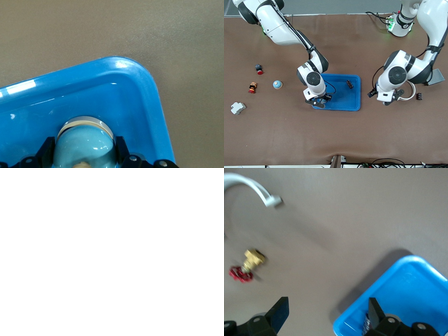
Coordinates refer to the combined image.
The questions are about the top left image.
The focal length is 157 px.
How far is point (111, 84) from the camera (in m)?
0.154
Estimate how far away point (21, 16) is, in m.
0.156
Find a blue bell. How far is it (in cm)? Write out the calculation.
Location: (84, 144)
Edges: (54, 149), (115, 149)
Apparent span = 115 - 54 = 61 px
Actual span ≈ 5.2 cm
Depth = focal length * actual span / apparent span = 157 * 5.2 / 61 = 13.4 cm
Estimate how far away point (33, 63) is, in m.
0.160
